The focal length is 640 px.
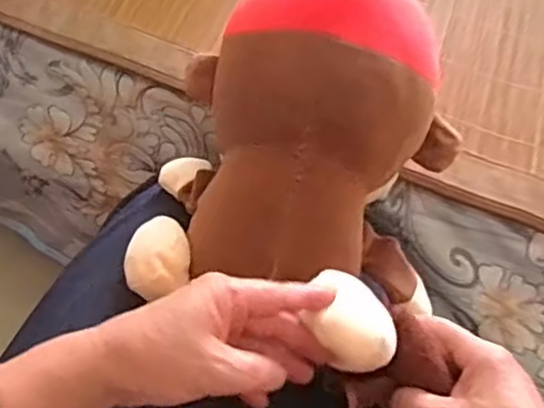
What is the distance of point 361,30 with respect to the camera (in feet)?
1.67

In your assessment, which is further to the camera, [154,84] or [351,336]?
[154,84]

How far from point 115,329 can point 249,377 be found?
0.08 metres

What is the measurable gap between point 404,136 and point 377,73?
0.06 metres

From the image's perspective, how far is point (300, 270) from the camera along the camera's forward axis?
48.1 cm

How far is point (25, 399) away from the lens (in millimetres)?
340

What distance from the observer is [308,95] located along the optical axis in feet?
1.60

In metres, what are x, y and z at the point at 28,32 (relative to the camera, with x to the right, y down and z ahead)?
(-0.262, -0.185, 0.641)

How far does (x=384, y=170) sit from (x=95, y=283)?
25.3cm

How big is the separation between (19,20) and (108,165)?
18.9cm

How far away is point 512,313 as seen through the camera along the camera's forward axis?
68.6cm

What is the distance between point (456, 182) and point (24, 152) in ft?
1.49

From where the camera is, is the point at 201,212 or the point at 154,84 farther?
the point at 154,84

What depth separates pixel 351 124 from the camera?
49.2cm

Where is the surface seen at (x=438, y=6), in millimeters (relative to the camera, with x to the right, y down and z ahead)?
(182, -225, 751)

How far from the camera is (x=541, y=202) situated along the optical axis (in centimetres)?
65.9

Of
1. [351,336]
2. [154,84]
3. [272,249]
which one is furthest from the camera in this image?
[154,84]

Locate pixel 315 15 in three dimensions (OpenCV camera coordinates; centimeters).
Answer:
(3.3, -15.2, 51.5)

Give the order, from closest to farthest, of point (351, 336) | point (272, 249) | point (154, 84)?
1. point (351, 336)
2. point (272, 249)
3. point (154, 84)

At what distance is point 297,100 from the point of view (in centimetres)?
49.0

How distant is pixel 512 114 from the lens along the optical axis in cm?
70.1

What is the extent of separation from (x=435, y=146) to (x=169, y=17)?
0.31 meters
